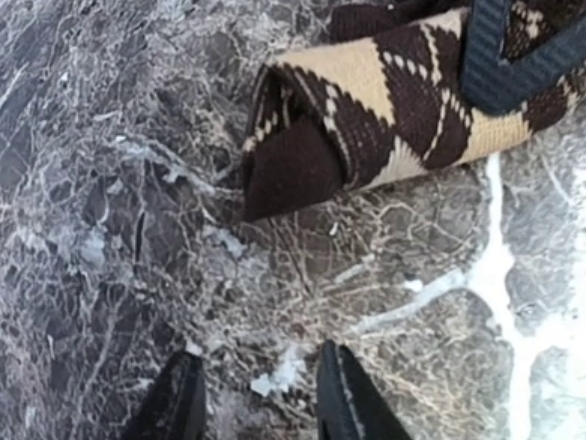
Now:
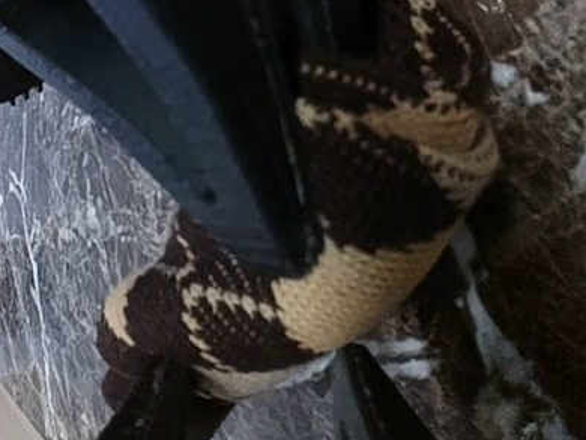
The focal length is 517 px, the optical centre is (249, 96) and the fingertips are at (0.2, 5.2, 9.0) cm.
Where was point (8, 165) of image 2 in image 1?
out of view
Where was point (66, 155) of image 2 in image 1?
[81, 163]
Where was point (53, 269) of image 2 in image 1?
out of view
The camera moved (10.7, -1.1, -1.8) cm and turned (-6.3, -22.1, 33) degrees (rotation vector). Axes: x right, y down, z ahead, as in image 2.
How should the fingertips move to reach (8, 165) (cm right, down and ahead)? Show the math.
In image 1: out of view, so can't triangulate
Depth by eye ≈ 28.3 cm
Right of the camera ≈ -14.3 cm
Down from the camera ≈ 4.1 cm
From the fingertips = (right, down, depth) − fingertips = (-14.3, 4.1, 28.3) − (0.2, 5.2, 9.0) = (-14.5, -1.1, 19.3) cm
Would the fingertips close on that exact spot? no
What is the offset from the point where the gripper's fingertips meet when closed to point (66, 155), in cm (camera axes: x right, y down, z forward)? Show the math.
In image 1: (81, 163)
Lens distortion: small
Without the rotation = (81, 163) rotated by (6.3, 22.1, -33) degrees = (321, 129)
Shift in x = 321 − 66 = 255 px
Pixels from centre = 321 − 249 = 72 px
Depth = (focal length × move right − pixels from centre × move ahead) ÷ shift = (517 × 10.7 − 72 × (-1.8)) ÷ 255 = (5531.9 − (-129.6)) ÷ 255 = 5661.5 ÷ 255 = 22.2 cm
Right of the camera ≈ -8.2 cm
Down from the camera ≈ 2.7 cm
From the fingertips = (right, down, depth) − fingertips = (-8.2, 2.7, 22.2) − (0.2, 5.2, 9.0) = (-8.4, -2.5, 13.2) cm
Would the fingertips close on that exact spot? no
